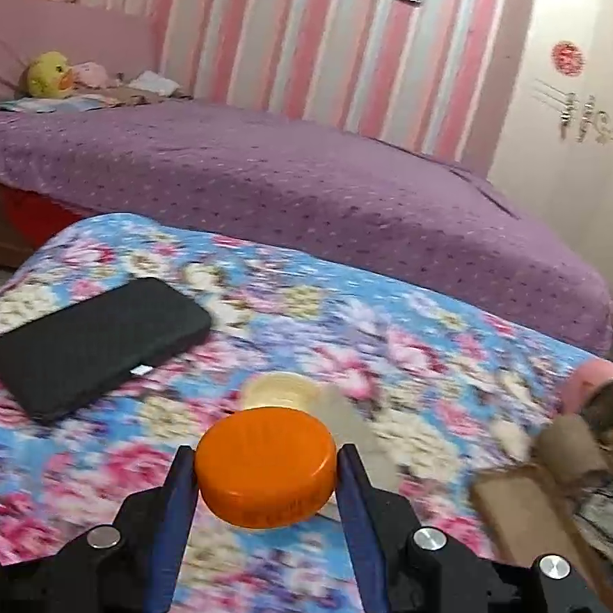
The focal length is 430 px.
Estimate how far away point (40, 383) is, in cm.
22.6
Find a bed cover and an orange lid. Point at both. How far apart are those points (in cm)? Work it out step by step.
Bed cover: at (328, 193), depth ~ 92.0 cm
Orange lid: at (263, 463), depth ~ 11.0 cm
Offset in the image plane ~ 41.4 cm
Depth offset = 92.0 - 11.0 = 81.0 cm
Straight-line distance = sqrt(offset in the image plane**2 + depth offset**2) = sqrt(41.4**2 + 81.0**2) = 91.0 cm
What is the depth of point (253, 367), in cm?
30.0
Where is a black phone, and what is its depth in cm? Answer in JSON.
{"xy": [69, 357], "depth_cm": 24.8}
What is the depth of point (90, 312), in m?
0.285
